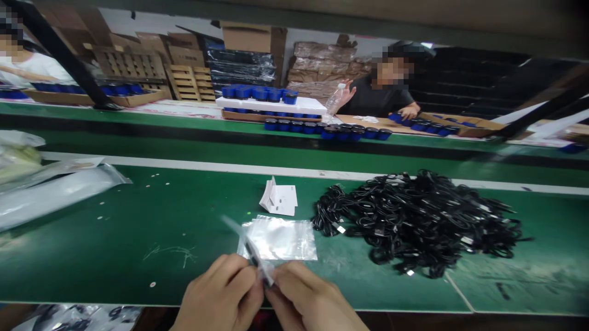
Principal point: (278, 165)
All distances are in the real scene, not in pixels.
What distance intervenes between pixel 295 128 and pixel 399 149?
590 mm

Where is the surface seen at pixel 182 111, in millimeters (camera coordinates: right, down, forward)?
(-493, -369, 744)

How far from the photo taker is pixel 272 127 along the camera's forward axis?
2.185 feet

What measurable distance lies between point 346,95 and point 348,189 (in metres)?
0.709

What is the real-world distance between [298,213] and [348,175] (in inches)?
9.00

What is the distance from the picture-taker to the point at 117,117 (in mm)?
637

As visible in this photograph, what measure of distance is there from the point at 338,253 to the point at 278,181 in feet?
0.731

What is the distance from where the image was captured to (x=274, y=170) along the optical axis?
41.1 cm

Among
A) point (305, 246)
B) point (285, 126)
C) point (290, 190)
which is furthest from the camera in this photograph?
point (285, 126)

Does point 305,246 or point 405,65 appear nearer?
point 305,246

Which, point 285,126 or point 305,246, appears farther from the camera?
point 285,126

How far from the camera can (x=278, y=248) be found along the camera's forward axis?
0.822ft

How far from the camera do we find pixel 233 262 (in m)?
0.167

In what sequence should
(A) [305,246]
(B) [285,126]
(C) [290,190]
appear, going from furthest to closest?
(B) [285,126]
(C) [290,190]
(A) [305,246]

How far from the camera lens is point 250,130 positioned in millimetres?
635

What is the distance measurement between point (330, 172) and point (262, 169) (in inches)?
7.97

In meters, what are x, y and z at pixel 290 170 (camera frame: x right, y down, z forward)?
(0.037, 0.022, 0.420)

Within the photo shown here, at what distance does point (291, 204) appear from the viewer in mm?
320

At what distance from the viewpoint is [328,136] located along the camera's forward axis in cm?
64.9

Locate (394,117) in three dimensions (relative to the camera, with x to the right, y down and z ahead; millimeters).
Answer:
(633, -347, 782)

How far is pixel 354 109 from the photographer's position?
101.1 centimetres

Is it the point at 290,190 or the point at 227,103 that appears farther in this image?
the point at 227,103

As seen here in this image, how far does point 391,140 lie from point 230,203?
835 millimetres
